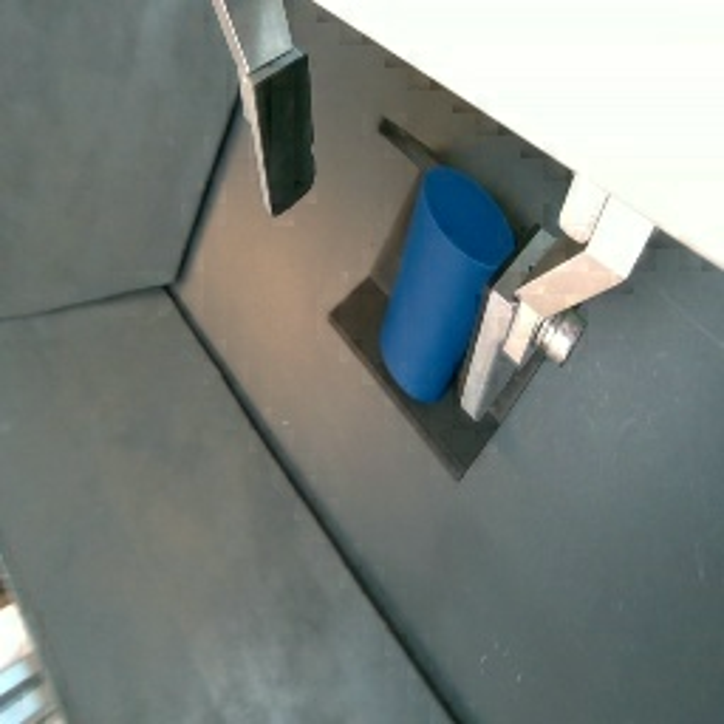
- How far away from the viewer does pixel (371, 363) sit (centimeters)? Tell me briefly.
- 29.1 cm or so.
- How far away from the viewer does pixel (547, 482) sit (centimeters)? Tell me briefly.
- 27.5 cm or so.
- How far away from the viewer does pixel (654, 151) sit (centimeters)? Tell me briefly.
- 6.1 cm or so.
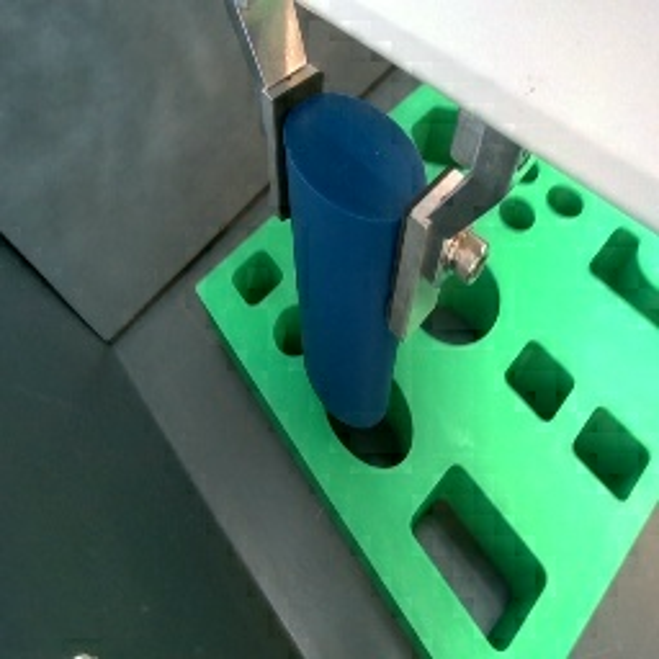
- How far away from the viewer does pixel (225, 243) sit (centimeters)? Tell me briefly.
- 32.9 cm or so.
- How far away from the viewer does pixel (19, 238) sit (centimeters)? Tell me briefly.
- 26.7 cm or so.
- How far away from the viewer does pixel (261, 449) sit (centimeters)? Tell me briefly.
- 25.7 cm or so.
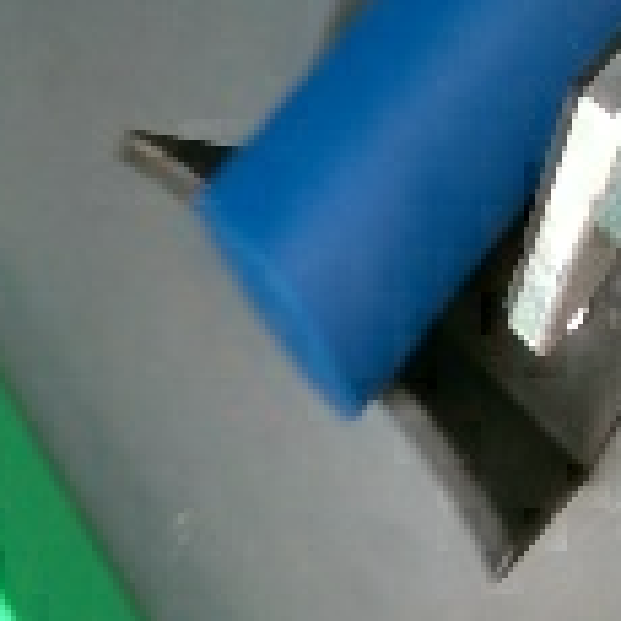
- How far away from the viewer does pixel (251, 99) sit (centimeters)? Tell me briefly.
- 28.3 cm or so.
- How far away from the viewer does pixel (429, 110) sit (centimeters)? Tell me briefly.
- 18.0 cm or so.
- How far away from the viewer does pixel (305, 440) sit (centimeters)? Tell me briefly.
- 27.8 cm or so.
